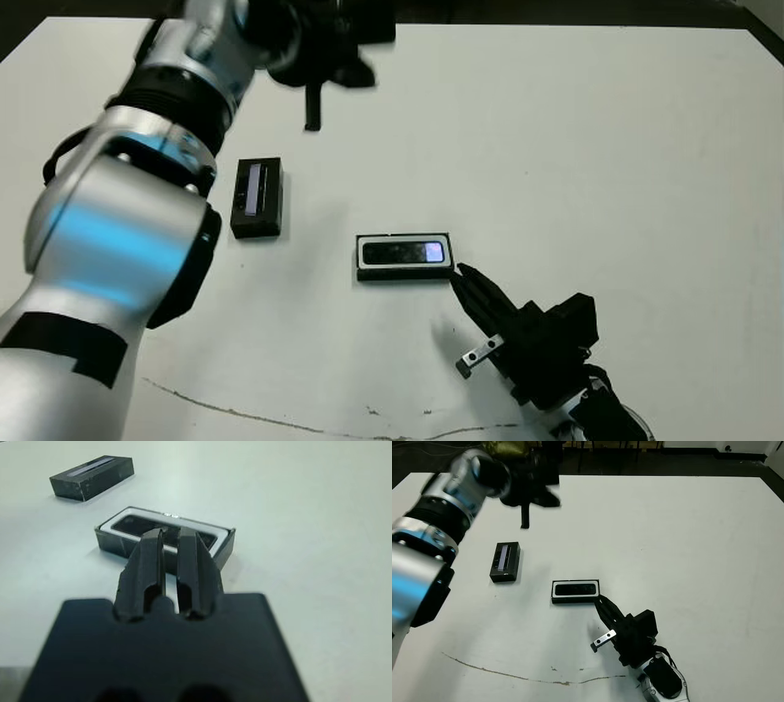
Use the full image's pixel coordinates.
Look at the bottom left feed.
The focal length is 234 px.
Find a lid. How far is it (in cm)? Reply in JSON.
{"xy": [92, 476], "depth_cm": 29.9}
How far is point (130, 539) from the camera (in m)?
0.180
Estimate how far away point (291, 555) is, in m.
0.186
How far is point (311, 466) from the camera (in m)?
0.349
